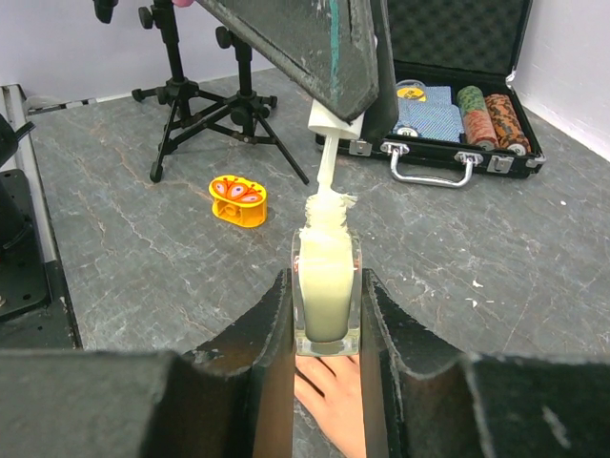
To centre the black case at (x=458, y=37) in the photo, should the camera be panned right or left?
Right

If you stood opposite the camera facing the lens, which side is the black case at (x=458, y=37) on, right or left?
Left

